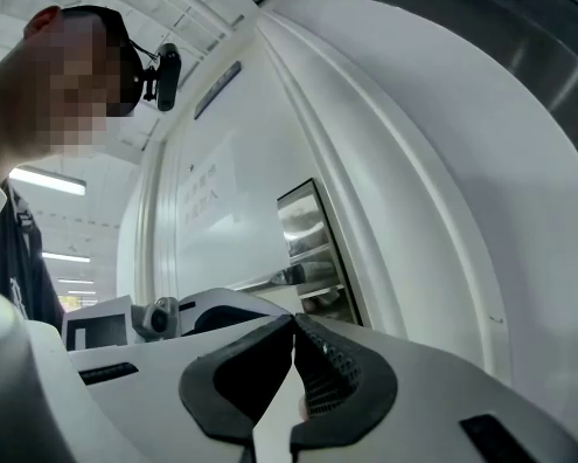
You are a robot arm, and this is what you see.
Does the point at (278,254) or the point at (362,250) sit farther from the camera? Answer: The point at (278,254)
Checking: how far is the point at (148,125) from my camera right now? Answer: 960 mm
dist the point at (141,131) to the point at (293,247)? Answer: 1539 mm
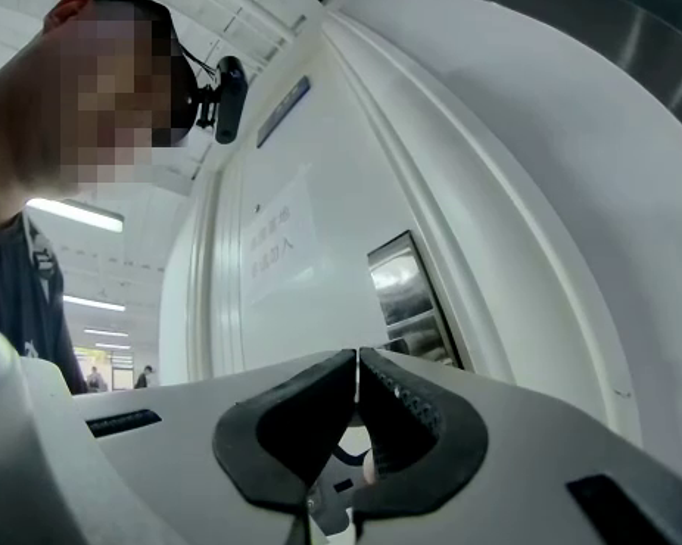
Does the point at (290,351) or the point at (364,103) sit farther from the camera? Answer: The point at (290,351)
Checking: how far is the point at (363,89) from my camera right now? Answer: 309 mm
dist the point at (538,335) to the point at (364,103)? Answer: 388 mm
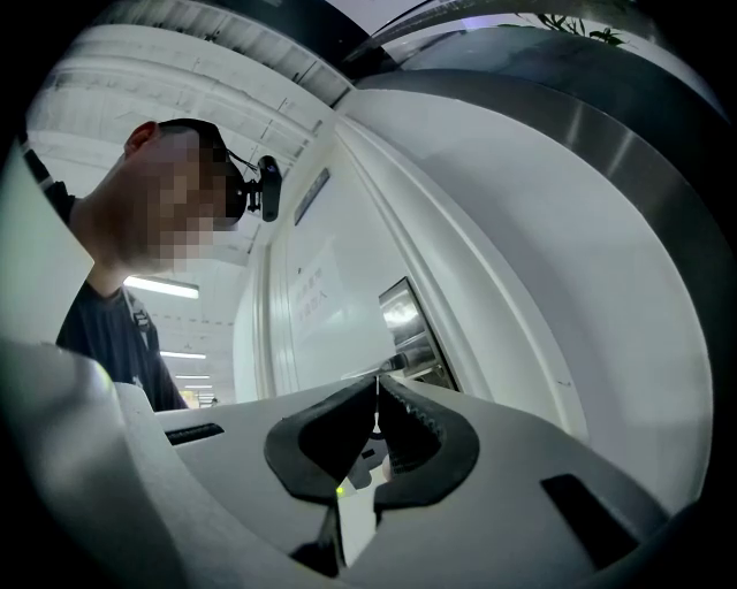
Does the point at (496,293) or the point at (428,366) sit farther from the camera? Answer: The point at (428,366)
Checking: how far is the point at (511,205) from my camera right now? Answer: 167 mm
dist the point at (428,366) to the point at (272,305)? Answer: 750 mm
